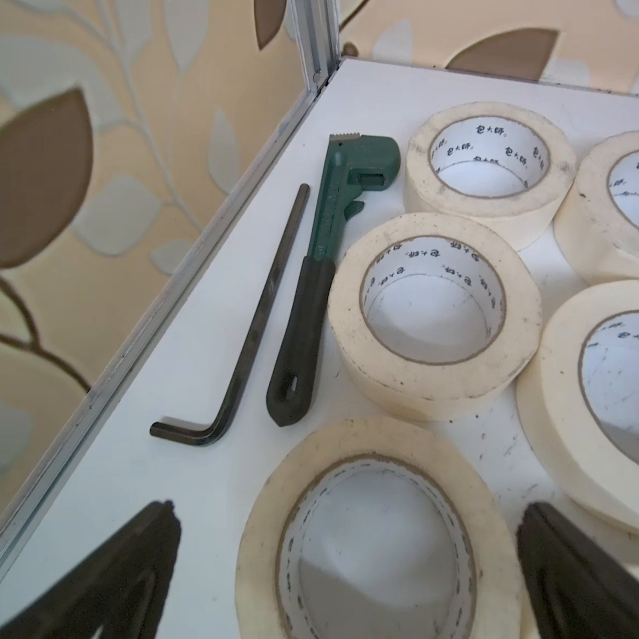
**Determine how far the end effector tips are from the art tape located at (432, 384). (Unit: cm)**
Distance from the fingertips to the art tape located at (432, 384): 9.5 cm.

